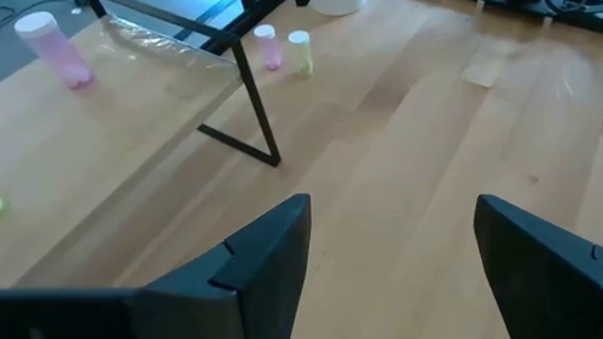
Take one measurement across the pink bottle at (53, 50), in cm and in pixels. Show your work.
Physical size: about 2.6 cm
Edge pixels: (44, 60), (67, 38)
Size in pixels = sqrt((67 - 44)^2 + (60 - 38)^2) = 32 px
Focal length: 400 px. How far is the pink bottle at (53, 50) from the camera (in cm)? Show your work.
Depth = focal length * physical size / size in pixels = 400 * 2.6 / 32 = 32.5 cm
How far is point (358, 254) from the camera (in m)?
0.395
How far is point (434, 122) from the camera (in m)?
0.498
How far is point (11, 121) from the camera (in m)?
0.327
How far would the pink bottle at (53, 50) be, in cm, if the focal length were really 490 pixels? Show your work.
Depth = focal length * physical size / size in pixels = 490 * 2.6 / 32 = 39.8 cm
